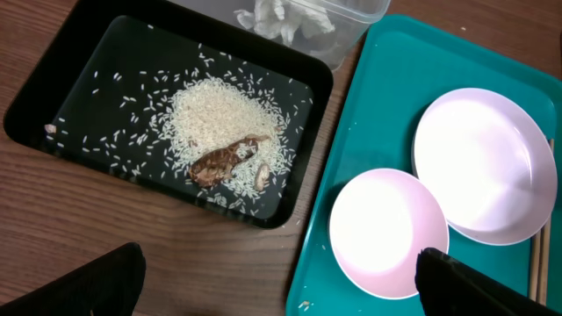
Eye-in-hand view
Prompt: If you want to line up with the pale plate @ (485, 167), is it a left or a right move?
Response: Easy: right.

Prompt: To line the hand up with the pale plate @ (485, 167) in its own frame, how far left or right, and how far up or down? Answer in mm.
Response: The alignment correction needed for the pale plate @ (485, 167) in the gripper's own frame is 248 millimeters to the right and 89 millimeters down.

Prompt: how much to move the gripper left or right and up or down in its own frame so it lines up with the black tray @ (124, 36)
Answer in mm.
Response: The gripper should go 177 millimeters to the left and 56 millimeters up.

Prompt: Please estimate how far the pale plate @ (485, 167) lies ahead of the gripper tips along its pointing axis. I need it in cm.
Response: 23.5 centimeters in the pointing direction.

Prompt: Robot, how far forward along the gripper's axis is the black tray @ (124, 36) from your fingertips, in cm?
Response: About 27.3 centimeters, forward only.

